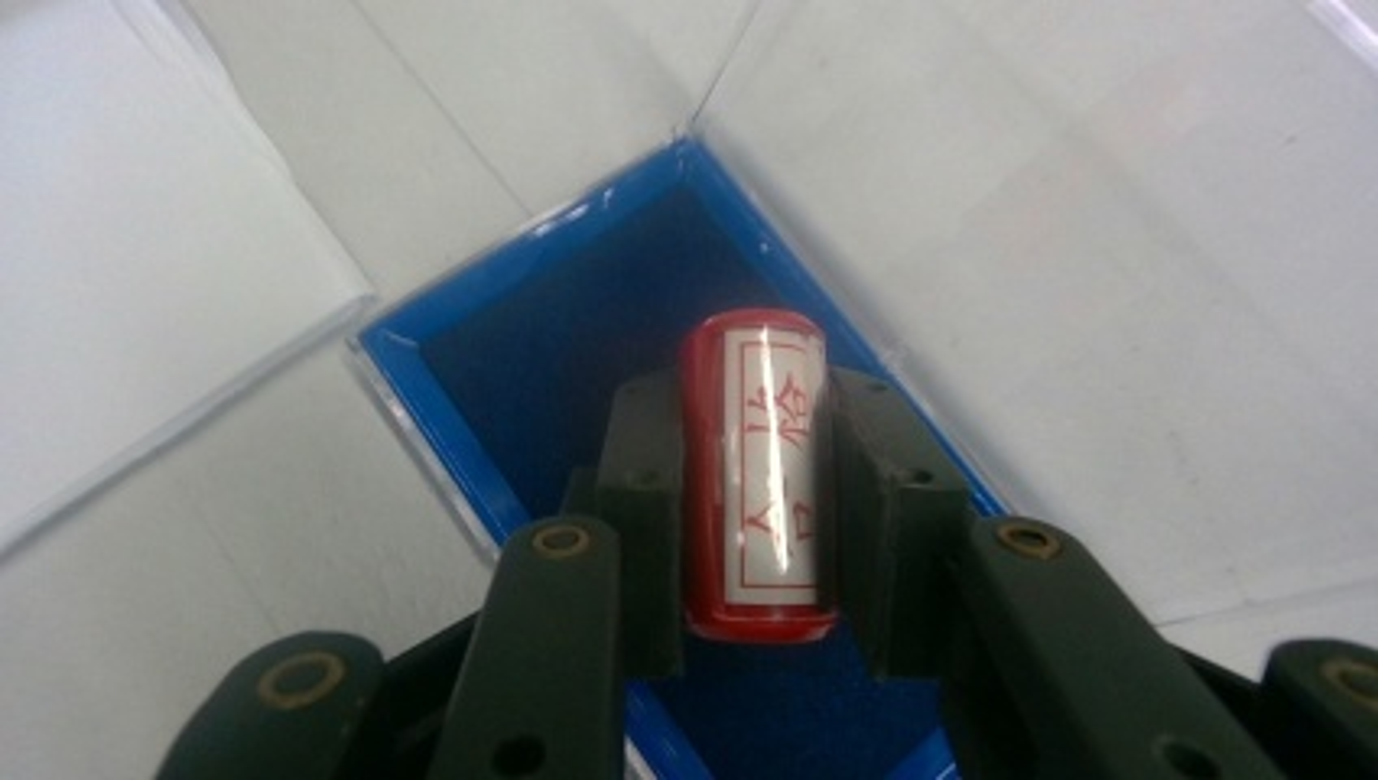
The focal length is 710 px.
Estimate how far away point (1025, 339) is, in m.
0.17
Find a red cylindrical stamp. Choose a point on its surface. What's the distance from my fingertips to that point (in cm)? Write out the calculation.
Where the fingertips would meet: at (743, 430), depth ≈ 11.2 cm
Red cylindrical stamp: at (752, 355), depth ≈ 9.5 cm
Forward = object depth − fingertip depth = 9.5 − 11.2 = -1.7 cm
Right of the fingertips ≈ 0.0 cm
Down from the fingertips ≈ -1.1 cm
Distance = √(forward² + right² + down²) = √((-1.7)² + 0.0² + (-1.1)²) = 2.0 cm
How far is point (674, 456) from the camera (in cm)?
8.3
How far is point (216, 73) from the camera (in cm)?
16.4
